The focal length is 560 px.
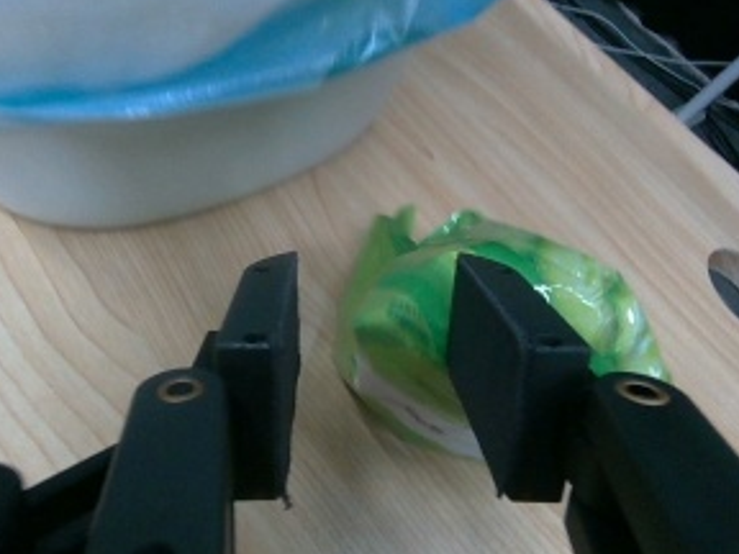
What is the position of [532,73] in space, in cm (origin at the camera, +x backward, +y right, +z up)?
(-32.5, 9.2, 11.6)

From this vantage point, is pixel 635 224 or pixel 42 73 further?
pixel 635 224

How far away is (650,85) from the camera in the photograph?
1.668 m

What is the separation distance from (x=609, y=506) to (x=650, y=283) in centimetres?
21.6

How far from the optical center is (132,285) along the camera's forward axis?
16.8 centimetres

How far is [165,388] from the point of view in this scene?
70 millimetres

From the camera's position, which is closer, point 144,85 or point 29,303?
point 144,85

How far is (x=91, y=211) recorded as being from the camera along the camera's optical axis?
0.160 meters

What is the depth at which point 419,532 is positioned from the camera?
164mm

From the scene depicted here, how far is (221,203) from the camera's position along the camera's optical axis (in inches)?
7.53

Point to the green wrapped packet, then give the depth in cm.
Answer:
(411, 324), 11.9 cm

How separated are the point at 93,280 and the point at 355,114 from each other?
108 millimetres

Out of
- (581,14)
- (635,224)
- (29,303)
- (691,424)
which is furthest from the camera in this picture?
(581,14)

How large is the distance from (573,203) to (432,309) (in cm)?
18.2

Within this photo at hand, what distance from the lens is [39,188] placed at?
0.482ft

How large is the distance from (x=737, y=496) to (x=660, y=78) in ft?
6.398

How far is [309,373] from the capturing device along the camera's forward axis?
17.6 centimetres

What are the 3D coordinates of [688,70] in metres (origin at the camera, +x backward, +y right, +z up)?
(-1.777, 0.963, 0.628)
